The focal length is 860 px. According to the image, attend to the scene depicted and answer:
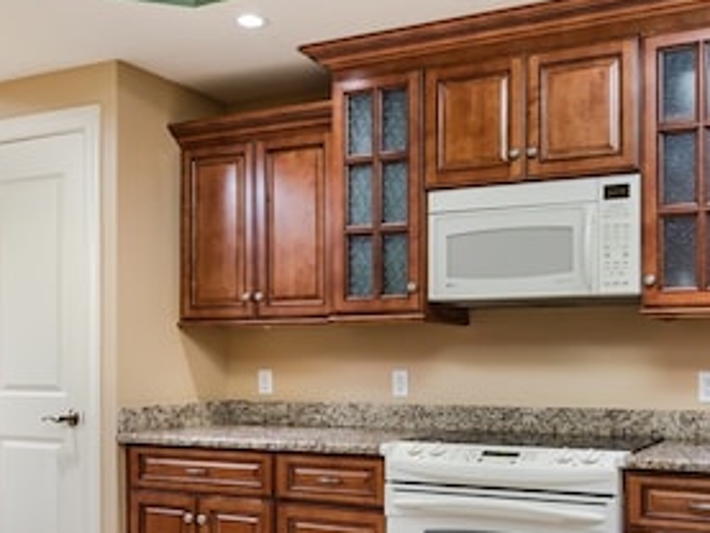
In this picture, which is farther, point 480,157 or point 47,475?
point 47,475

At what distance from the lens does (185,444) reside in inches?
136

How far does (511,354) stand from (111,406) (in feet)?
5.42

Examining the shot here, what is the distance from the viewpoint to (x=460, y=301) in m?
3.15

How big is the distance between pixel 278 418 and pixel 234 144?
1232 millimetres

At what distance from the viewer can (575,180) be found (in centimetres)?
292

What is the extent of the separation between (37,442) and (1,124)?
1.40m

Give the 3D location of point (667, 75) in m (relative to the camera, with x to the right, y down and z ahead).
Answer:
(1.04, -0.63, 2.81)

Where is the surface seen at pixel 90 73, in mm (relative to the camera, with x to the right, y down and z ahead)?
(-1075, -787, 3861)

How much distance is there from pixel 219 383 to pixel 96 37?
1.59 metres

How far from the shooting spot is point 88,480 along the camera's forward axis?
3.62 meters

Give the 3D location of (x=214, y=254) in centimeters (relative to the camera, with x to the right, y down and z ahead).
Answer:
(-60, -4, 390)

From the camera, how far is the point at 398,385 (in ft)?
12.1

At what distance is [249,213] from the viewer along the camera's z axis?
380 cm

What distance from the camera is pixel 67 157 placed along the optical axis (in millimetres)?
3858

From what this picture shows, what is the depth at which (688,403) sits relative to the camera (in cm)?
301

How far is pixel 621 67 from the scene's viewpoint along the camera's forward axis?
2.89 metres

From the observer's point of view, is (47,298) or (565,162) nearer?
(565,162)

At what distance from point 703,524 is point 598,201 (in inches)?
43.9

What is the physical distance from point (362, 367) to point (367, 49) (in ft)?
4.35
